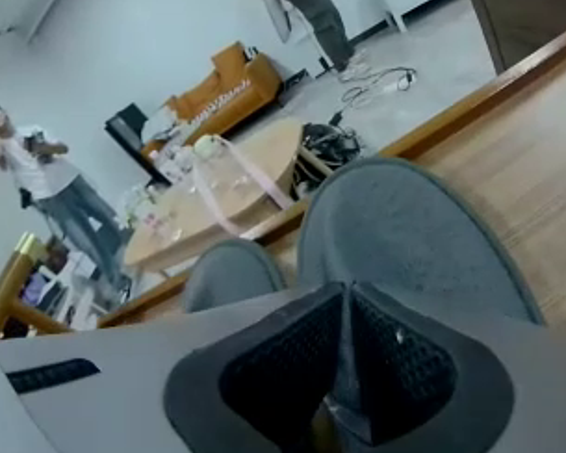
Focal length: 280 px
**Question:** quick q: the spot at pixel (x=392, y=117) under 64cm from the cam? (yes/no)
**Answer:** No

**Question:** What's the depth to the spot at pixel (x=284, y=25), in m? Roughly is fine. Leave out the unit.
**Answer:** 2.14

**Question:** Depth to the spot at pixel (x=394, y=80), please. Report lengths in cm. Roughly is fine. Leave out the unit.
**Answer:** 156

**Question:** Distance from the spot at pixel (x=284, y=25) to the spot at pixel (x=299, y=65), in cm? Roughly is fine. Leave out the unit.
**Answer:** 65

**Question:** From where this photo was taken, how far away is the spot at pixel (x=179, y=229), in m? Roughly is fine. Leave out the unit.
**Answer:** 1.00

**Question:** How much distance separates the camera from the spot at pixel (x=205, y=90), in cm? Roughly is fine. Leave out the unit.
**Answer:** 291

